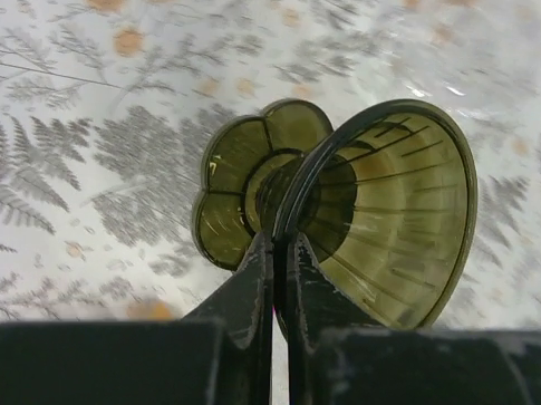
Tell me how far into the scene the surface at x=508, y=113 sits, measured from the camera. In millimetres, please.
Roughly 397 mm.

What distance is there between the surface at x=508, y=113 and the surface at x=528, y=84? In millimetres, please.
Roughly 36 mm.

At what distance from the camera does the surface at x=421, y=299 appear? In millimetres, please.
Roughly 195 mm.

